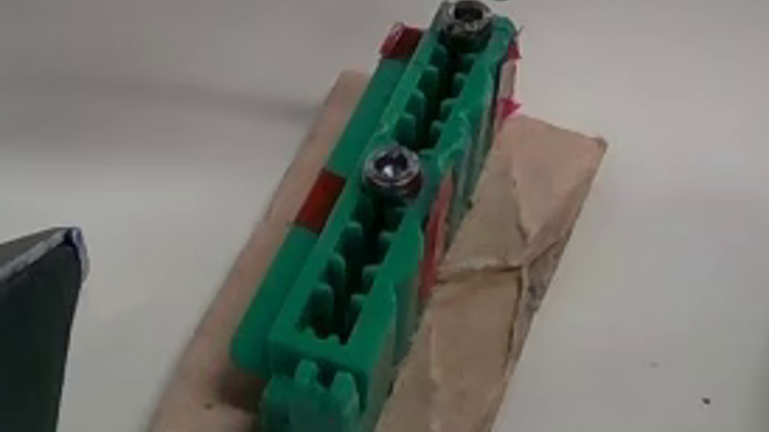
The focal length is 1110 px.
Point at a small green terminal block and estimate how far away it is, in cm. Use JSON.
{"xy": [332, 318], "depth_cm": 9.3}
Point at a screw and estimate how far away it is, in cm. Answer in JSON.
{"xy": [394, 169], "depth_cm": 9.8}
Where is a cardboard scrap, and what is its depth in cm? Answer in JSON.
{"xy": [439, 416], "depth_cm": 9.6}
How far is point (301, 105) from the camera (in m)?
0.12
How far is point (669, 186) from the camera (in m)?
0.12
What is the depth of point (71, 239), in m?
0.10
